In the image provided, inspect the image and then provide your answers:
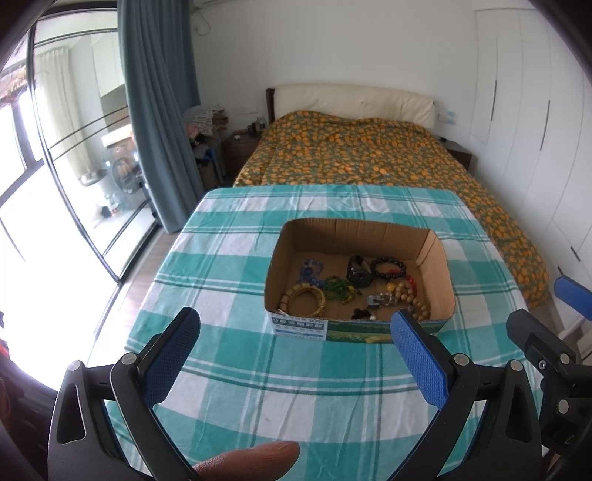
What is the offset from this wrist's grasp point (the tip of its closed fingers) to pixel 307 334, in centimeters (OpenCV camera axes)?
(2.2, 10.3, 20.5)

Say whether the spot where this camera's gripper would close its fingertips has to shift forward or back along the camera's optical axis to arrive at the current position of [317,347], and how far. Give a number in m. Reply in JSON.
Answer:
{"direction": "forward", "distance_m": 0.208}

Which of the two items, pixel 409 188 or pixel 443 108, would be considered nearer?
pixel 409 188

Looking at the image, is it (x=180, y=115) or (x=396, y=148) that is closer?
(x=180, y=115)

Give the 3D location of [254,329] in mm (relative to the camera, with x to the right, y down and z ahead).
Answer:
(-67, 144, 368)

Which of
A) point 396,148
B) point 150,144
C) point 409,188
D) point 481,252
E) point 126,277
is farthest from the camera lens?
point 396,148

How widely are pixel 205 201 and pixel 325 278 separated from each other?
47.5 cm

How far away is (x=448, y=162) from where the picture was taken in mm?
1500

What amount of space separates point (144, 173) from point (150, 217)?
0.573 m

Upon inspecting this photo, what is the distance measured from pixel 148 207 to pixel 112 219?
2.668 feet

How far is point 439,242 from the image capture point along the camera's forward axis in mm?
357

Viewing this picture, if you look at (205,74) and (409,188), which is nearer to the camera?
(409,188)

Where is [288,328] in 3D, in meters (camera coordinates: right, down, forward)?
(-0.009, 0.127, 0.332)

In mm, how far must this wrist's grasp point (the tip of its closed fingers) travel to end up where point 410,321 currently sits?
67

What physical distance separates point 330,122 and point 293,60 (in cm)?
80.3

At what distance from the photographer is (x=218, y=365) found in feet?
1.049

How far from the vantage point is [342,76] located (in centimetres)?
178.0

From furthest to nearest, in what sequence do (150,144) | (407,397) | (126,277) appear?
(126,277), (150,144), (407,397)

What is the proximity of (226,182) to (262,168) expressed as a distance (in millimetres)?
1023

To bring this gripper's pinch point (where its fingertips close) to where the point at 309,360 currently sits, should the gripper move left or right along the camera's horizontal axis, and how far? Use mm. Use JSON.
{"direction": "right", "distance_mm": 25}

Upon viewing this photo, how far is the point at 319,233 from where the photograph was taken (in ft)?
1.459

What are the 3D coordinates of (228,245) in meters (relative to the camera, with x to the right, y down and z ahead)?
(-0.154, 0.002, 0.527)

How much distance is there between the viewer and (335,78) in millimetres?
1812

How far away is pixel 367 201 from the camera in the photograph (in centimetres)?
62.5

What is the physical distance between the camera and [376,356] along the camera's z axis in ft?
1.037

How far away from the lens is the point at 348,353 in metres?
0.325

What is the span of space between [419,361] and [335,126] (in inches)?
82.30
